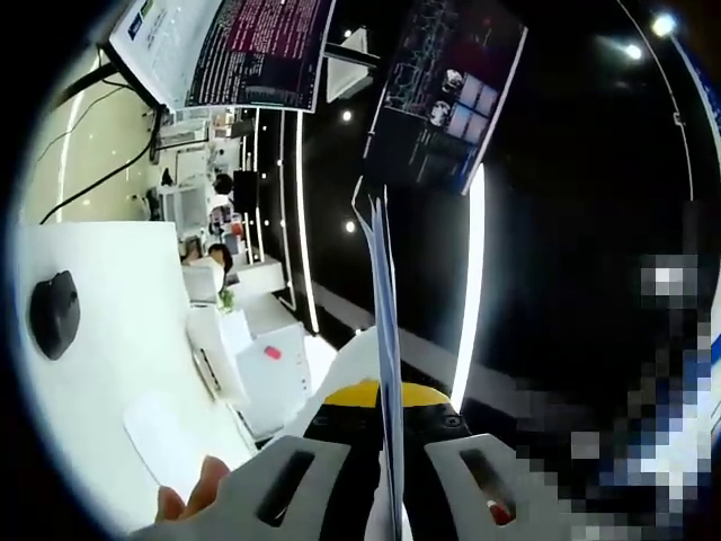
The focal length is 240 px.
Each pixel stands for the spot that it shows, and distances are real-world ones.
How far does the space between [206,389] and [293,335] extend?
70.6 centimetres

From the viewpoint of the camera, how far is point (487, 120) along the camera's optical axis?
480 mm

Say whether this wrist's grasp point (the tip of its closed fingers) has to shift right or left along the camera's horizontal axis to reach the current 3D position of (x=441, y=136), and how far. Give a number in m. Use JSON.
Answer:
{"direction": "right", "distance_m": 0.149}

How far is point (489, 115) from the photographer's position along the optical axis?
471 mm

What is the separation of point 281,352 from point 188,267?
3.110 feet

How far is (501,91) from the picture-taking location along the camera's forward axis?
42.3 centimetres

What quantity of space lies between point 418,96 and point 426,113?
0.144 feet

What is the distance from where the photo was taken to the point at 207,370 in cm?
73.2

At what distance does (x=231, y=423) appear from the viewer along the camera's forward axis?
0.83 meters

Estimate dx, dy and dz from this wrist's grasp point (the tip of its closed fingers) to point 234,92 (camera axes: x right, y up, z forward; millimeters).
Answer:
(-210, 316, 100)

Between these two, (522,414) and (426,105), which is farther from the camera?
(522,414)

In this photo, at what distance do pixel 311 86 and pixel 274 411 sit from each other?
71.65 inches

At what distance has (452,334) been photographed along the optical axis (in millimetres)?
2606

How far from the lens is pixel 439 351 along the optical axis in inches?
110.20

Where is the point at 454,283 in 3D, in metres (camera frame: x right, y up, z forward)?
(0.801, -0.103, 2.441)

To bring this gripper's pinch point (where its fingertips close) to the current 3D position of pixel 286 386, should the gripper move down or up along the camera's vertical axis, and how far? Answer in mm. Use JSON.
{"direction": "down", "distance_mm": 716}

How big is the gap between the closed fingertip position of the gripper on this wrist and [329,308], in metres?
4.51

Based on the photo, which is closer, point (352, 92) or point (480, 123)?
point (480, 123)

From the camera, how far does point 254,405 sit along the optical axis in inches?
49.58

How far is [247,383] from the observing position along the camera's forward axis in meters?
1.20

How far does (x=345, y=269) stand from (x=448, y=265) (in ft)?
6.18

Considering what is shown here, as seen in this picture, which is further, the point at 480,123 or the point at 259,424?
the point at 259,424

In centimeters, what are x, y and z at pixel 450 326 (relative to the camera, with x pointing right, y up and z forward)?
(81.6, -60.3, 260.9)

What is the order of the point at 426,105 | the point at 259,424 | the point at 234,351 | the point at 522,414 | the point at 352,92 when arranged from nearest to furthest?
the point at 426,105 < the point at 234,351 < the point at 259,424 < the point at 522,414 < the point at 352,92

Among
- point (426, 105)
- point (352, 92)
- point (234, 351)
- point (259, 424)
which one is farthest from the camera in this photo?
point (352, 92)

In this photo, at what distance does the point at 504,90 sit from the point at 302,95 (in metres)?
0.51

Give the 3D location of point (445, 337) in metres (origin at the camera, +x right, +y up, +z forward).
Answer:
(0.791, -0.757, 2.688)
